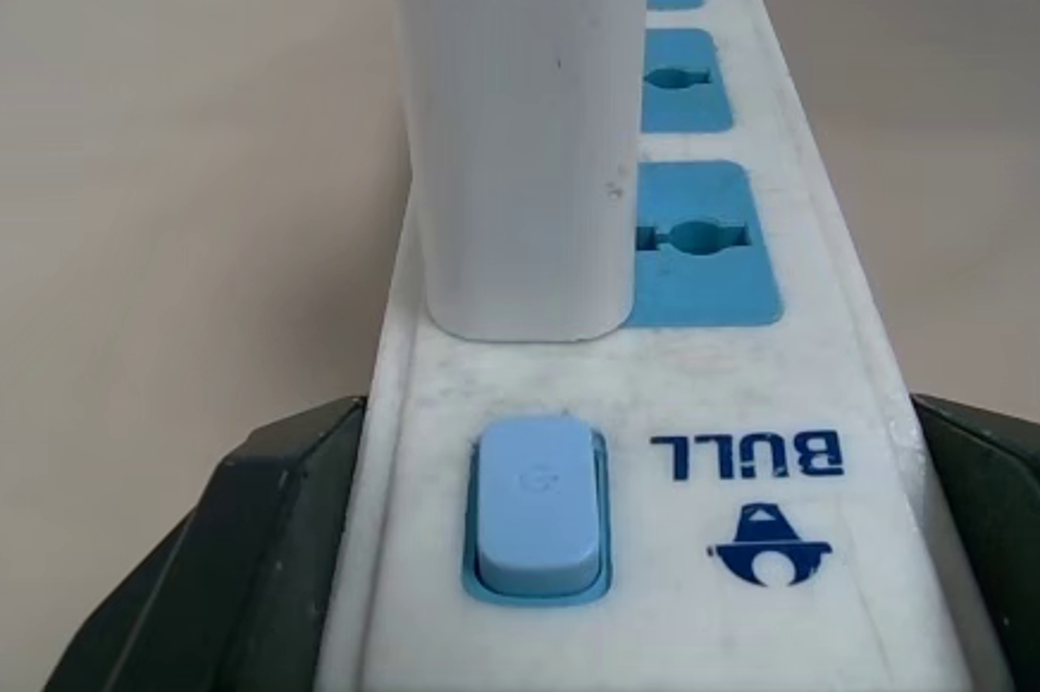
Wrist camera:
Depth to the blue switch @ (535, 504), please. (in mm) about 82 mm
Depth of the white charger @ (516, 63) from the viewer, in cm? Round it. about 8 cm
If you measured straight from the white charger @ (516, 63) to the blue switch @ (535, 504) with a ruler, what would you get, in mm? about 39 mm
